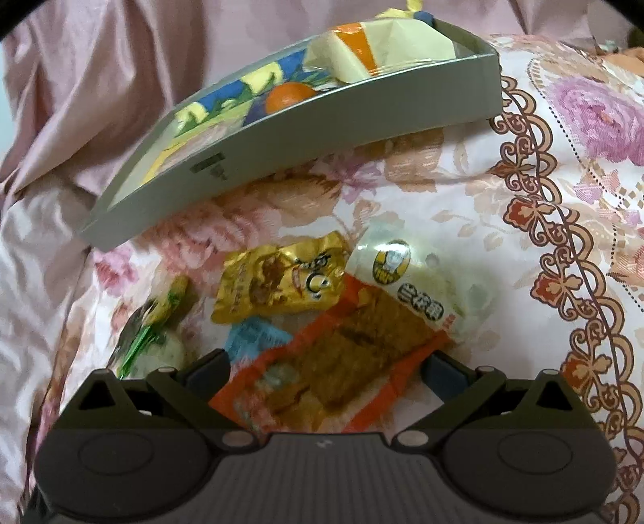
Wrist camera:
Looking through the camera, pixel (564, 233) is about 12.8 cm away.
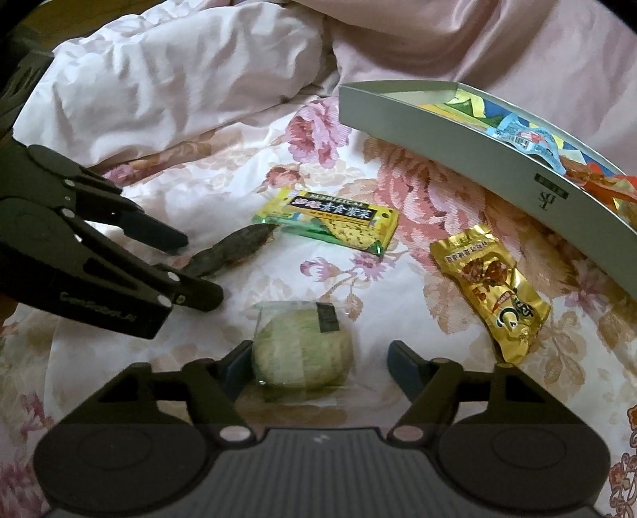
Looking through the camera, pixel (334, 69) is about 37.6 cm away.
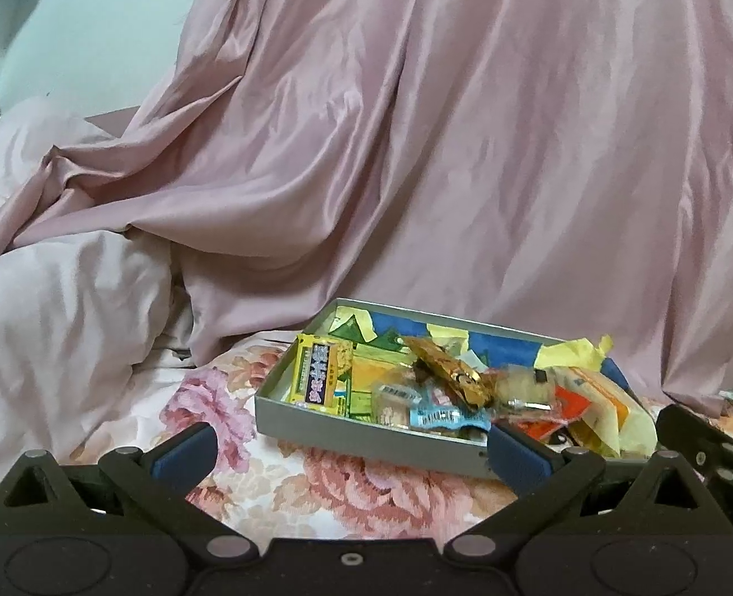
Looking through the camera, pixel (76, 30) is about 69.5 cm away.
